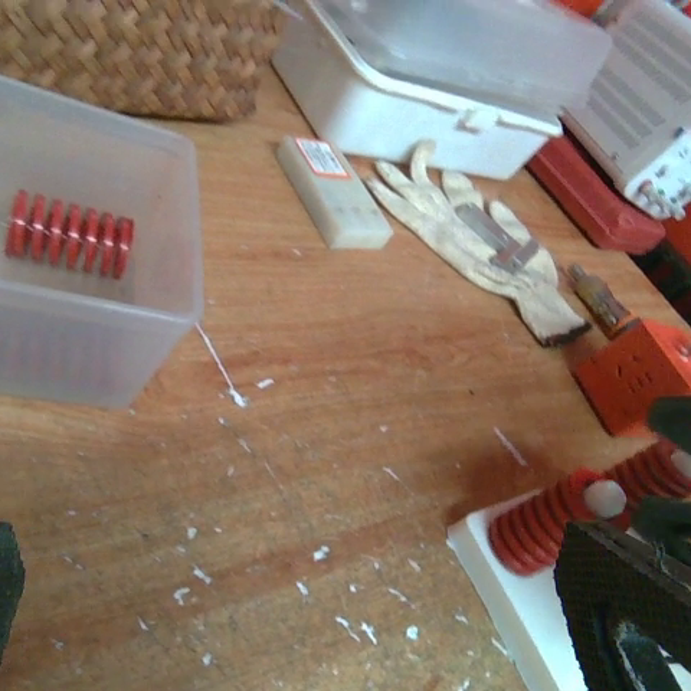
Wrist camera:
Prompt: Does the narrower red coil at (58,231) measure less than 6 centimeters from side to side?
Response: yes

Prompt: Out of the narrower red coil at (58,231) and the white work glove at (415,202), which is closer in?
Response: It looks like the narrower red coil is nearer.

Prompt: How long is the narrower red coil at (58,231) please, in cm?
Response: Probably 5.0 centimeters.

